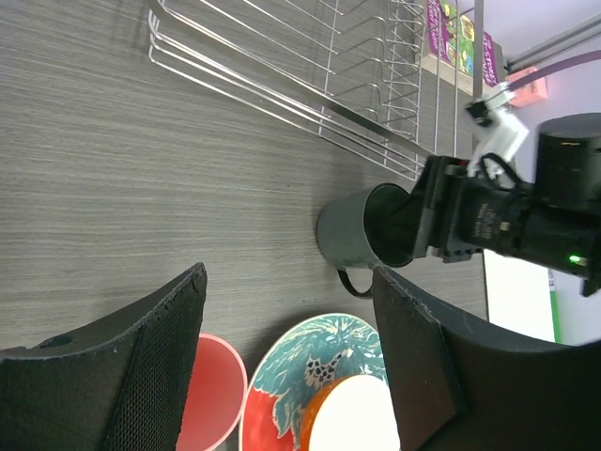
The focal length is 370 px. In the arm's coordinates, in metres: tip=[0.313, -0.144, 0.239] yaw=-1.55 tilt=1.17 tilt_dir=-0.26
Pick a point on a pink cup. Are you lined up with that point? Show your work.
Pink cup: at (214, 395)
Spot straight below the gripper: (159, 291)
Offset right in the image ≈ 0.025 m
Offset up in the image ≈ -0.077 m
Image right, in the arm's axes = (cos(yaw), sin(yaw)) = (cos(-1.55), sin(-1.55)) = (0.021, -1.000)
Image up, in the arm's axes = (-sin(yaw), cos(yaw)) = (1.000, 0.021)
Move = offset right · image right + offset up · image up = 0.025 · (0.021, -1.000) + (-0.077) · (1.000, 0.021) = (-0.076, -0.027) m
Target = tip + move = (0.313, -0.144) + (-0.076, -0.027) = (0.237, -0.171) m
Length of the move = √((-0.076)² + (-0.027)²) = 0.081 m
Lined up (within 0.02 m)? 0.081 ≥ 0.02, so no
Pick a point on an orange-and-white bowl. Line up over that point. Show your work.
Orange-and-white bowl: at (362, 418)
Spot straight below the gripper: (159, 291)
Offset right in the image ≈ 0.184 m
Offset up in the image ≈ -0.121 m
Image right, in the arm's axes = (cos(yaw), sin(yaw)) = (cos(-1.55), sin(-1.55)) = (0.021, -1.000)
Image up, in the arm's axes = (-sin(yaw), cos(yaw)) = (1.000, 0.021)
Move = offset right · image right + offset up · image up = 0.184 · (0.021, -1.000) + (-0.121) · (1.000, 0.021) = (-0.117, -0.187) m
Target = tip + move = (0.313, -0.144) + (-0.117, -0.187) = (0.196, -0.331) m
Length of the move = √((-0.117)² + (-0.187)²) = 0.221 m
Already lined up (within 0.02 m)? 0.221 ≥ 0.02, so no
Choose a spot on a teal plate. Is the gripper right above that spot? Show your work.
Teal plate: at (310, 366)
Spot straight below the gripper: (159, 291)
Offset right in the image ≈ 0.159 m
Offset up in the image ≈ -0.077 m
Image right, in the arm's axes = (cos(yaw), sin(yaw)) = (cos(-1.55), sin(-1.55)) = (0.021, -1.000)
Image up, in the arm's axes = (-sin(yaw), cos(yaw)) = (1.000, 0.021)
Move = offset right · image right + offset up · image up = 0.159 · (0.021, -1.000) + (-0.077) · (1.000, 0.021) = (-0.074, -0.161) m
Target = tip + move = (0.313, -0.144) + (-0.074, -0.161) = (0.239, -0.305) m
Length of the move = √((-0.074)² + (-0.161)²) = 0.177 m
Lined up (within 0.02 m)? 0.177 ≥ 0.02, so no
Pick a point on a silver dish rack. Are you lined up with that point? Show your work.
Silver dish rack: at (310, 56)
Spot straight below the gripper: (159, 291)
Offset right in the image ≈ 0.160 m
Offset up in the image ≈ 0.298 m
Image right, in the arm's axes = (cos(yaw), sin(yaw)) = (cos(-1.55), sin(-1.55)) = (0.021, -1.000)
Image up, in the arm's axes = (-sin(yaw), cos(yaw)) = (1.000, 0.021)
Move = offset right · image right + offset up · image up = 0.160 · (0.021, -1.000) + 0.298 · (1.000, 0.021) = (0.301, -0.154) m
Target = tip + move = (0.313, -0.144) + (0.301, -0.154) = (0.614, -0.298) m
Length of the move = √(0.301² + (-0.154)²) = 0.338 m
Lined up (within 0.02 m)? 0.338 ≥ 0.02, so no
